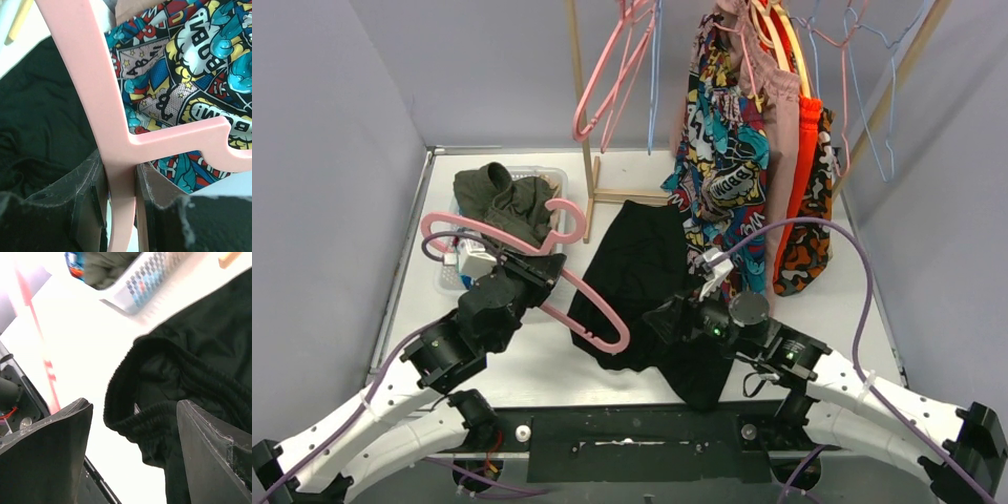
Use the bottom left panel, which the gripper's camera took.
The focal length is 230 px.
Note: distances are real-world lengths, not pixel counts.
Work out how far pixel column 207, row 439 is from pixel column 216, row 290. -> About 34.9 cm
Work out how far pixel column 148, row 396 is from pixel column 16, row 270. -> About 52.6 cm
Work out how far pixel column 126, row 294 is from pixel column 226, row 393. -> About 22.3 cm
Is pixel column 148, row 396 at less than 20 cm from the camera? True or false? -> False
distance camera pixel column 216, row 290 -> About 37.0 cm
